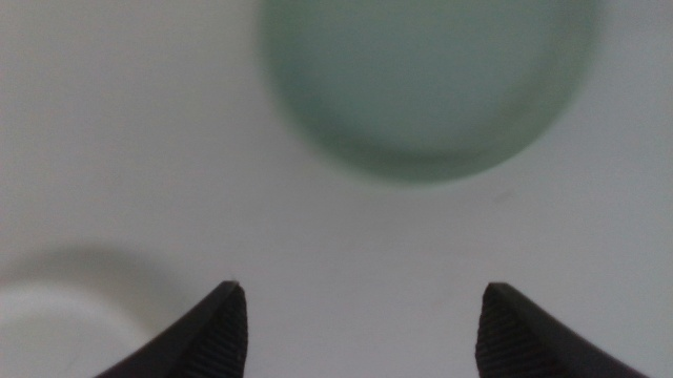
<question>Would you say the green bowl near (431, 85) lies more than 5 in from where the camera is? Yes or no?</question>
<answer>Yes.</answer>
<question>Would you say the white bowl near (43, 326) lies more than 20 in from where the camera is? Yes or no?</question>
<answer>No.</answer>
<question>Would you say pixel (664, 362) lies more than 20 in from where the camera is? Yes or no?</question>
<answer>No.</answer>
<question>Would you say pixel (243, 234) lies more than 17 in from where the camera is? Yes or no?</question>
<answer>No.</answer>
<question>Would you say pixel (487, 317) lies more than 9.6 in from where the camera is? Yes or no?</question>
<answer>No.</answer>
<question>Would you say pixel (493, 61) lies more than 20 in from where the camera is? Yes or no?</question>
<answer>No.</answer>
